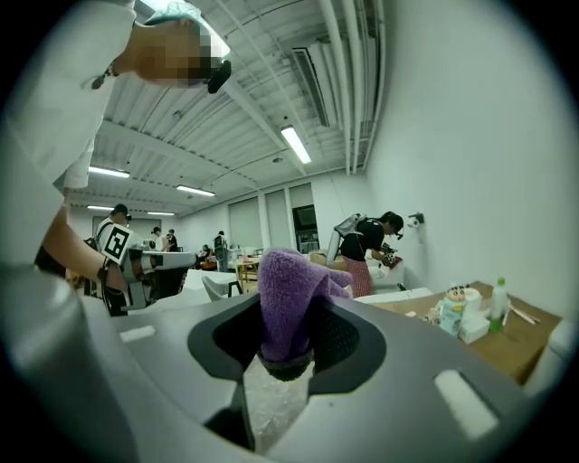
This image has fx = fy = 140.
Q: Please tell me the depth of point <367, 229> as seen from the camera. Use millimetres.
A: 1327 millimetres.
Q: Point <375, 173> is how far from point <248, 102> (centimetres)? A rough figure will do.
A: 259 centimetres.
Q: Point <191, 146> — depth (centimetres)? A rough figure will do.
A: 210 centimetres.
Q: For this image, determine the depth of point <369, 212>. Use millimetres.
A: 3162 millimetres.
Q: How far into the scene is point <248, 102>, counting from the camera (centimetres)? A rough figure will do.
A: 136 centimetres.
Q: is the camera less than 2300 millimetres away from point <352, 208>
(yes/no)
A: No.
